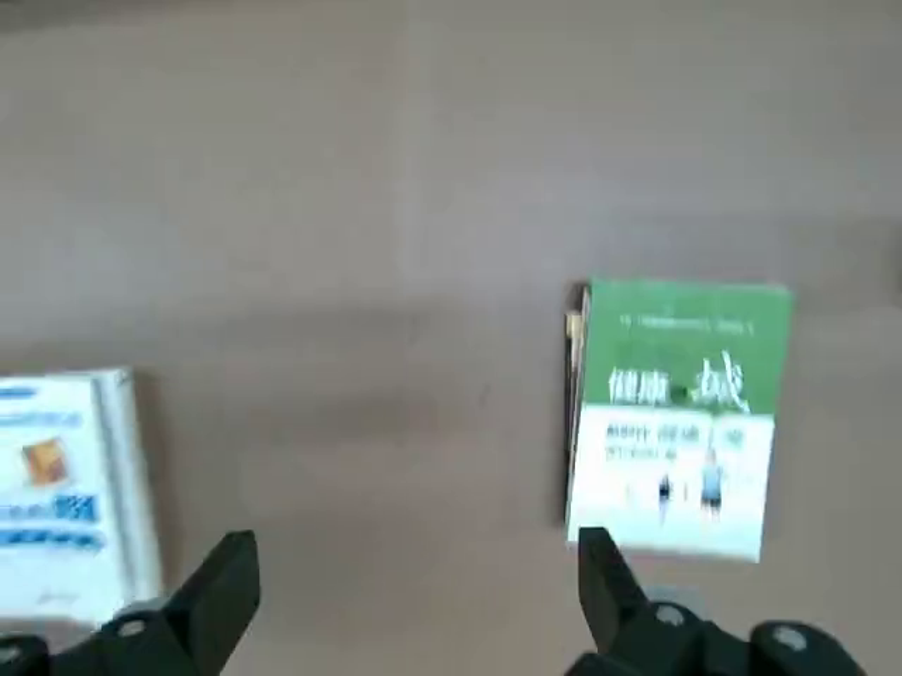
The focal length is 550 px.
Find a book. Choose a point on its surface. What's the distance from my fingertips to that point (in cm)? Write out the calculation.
Where the fingertips would meet: at (422, 531), depth: about 15.6 cm
Book: at (674, 362), depth: about 47.1 cm
Ahead = object depth - fingertip depth = 47.1 - 15.6 = 31.5 cm
Right of the fingertips: about 20.0 cm
Down from the fingertips: about -3.5 cm
Total distance = sqrt(ahead^2 + right^2 + down^2) = sqrt(31.5^2 + 20.0^2 + (-3.5)^2) = 37.5 cm
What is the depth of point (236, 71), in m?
0.49
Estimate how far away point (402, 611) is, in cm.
54.9
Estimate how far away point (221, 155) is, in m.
0.50
